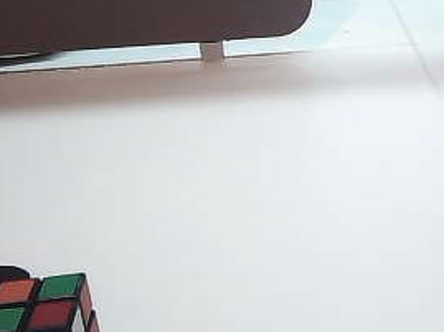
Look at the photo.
camera range gap the surface at x=55, y=99 over the surface at x=70, y=155 (inches) = 4.2
camera range gap the surface at x=162, y=80 over the surface at x=134, y=322 (inches) = 12.1
camera range gap the surface at x=248, y=83 over the surface at x=383, y=144 (inches) = 5.4
the surface at x=289, y=295 depth estimate (inches) = 15.8
